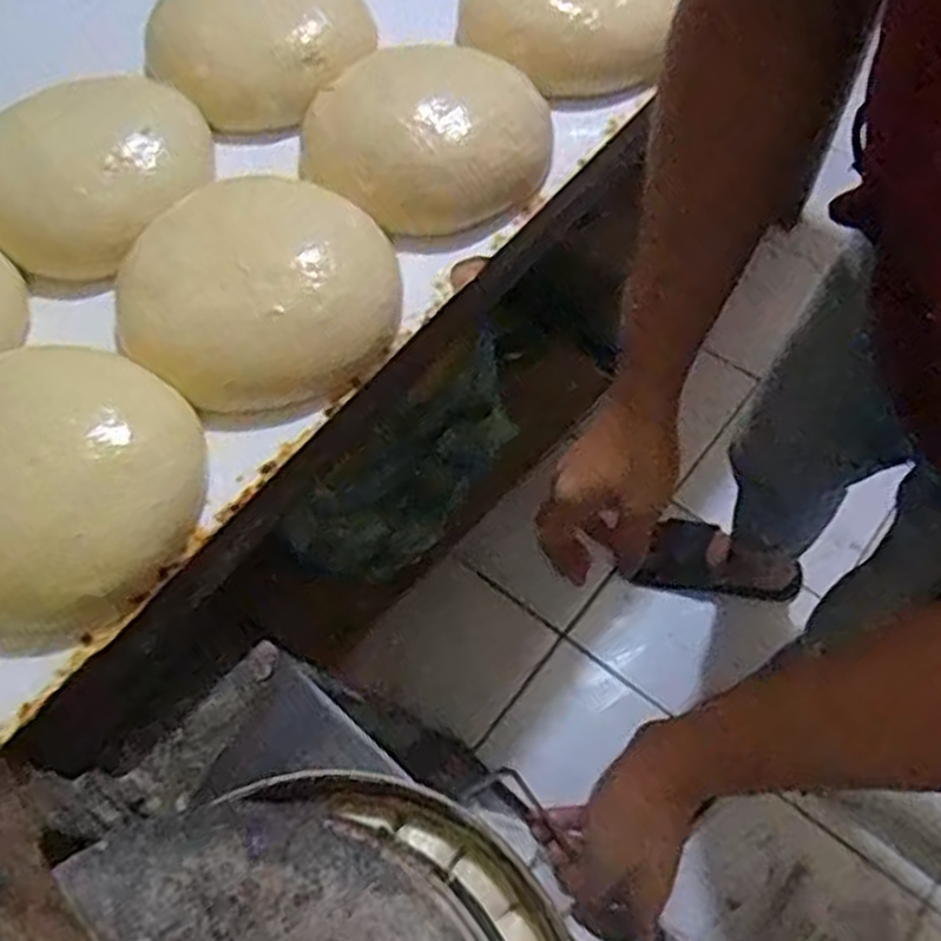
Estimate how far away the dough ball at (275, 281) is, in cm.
67.6
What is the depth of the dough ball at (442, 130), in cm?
74.0
